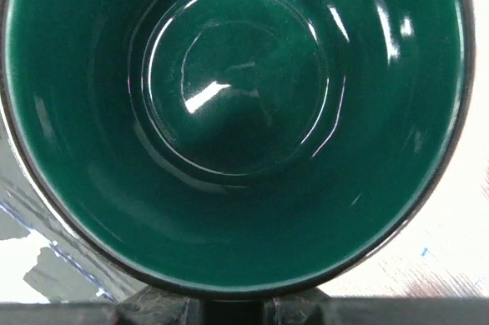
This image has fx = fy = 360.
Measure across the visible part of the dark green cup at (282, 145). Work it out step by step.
True size: about 10.9 cm
Edges: (13, 145), (453, 145)
Size in the image = 453 - 13 = 440 px
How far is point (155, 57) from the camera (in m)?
0.14
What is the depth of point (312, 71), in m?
0.14
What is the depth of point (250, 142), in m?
0.15
